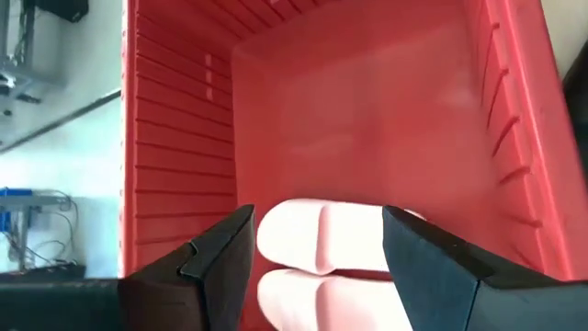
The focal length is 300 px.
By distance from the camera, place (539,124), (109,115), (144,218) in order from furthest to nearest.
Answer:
(109,115) → (144,218) → (539,124)

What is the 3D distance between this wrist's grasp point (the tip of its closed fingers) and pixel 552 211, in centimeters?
14.5

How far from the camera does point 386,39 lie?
420 mm

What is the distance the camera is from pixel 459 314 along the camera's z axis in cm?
6.5

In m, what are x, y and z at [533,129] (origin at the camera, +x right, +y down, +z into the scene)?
(0.139, -0.023, 0.173)

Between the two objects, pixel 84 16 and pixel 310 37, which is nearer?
pixel 310 37

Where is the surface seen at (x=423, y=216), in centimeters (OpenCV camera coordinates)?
(15.8, 6.0, 36.9)

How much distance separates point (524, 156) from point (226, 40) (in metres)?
0.505

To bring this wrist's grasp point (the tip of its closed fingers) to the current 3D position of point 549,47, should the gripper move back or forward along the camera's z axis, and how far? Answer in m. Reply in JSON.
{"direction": "forward", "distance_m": 0.064}

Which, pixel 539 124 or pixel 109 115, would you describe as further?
pixel 109 115

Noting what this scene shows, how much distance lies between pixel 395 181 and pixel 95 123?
295.0cm

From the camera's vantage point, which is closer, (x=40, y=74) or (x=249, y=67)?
(x=249, y=67)

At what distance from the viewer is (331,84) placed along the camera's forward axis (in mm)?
456

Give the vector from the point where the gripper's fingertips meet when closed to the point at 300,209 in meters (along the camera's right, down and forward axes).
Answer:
(-0.004, 0.038, 0.307)

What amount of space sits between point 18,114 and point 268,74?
4409 mm

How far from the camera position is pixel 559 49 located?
0.315m

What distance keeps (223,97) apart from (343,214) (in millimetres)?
308

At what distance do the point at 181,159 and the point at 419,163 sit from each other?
0.333 m

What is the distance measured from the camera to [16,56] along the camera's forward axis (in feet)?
9.552

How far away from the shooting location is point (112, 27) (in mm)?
2634

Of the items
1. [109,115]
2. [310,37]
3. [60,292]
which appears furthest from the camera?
[109,115]

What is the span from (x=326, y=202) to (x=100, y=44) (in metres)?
3.183

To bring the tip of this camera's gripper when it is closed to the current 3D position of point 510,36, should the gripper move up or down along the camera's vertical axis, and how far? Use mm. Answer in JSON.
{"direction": "up", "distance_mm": 102}

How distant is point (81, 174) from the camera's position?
8.650 ft

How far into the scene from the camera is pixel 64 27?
10.213 ft

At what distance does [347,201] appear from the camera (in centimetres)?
42.4

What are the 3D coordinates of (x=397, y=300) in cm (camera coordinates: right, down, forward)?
(11.9, 15.5, 34.7)
